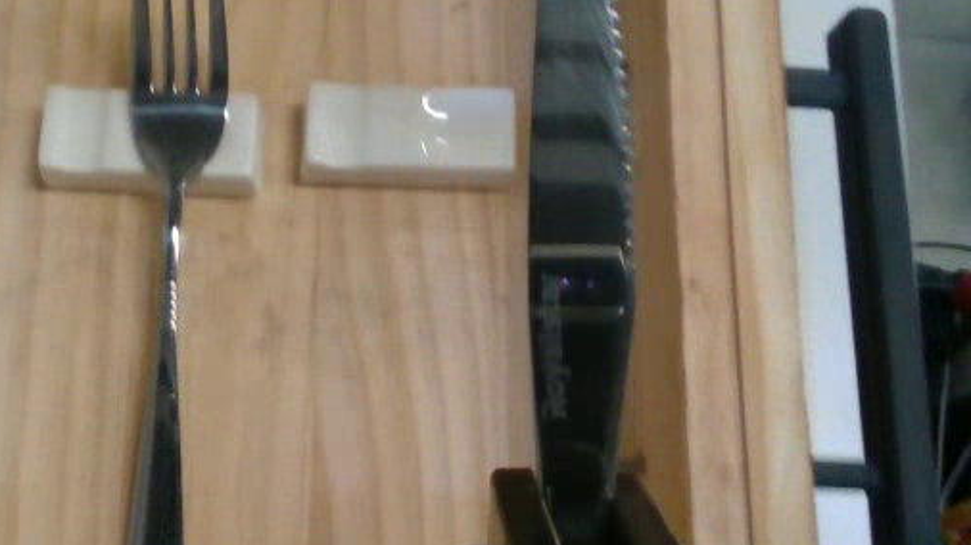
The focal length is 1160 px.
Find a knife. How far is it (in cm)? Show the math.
Location: (580, 200)
Edge pixels: (530, 213), (632, 213)
Size in pixels = 632 - 530 = 102 px
Physical size ≈ 1.4 cm
Distance = focal length × physical size / size in pixels = 1160 × 1.4 / 102 = 15.9 cm
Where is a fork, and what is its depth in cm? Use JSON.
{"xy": [175, 119], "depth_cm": 39.7}
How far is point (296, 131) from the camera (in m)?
0.419
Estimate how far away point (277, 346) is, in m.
0.400
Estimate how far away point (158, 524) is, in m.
0.381
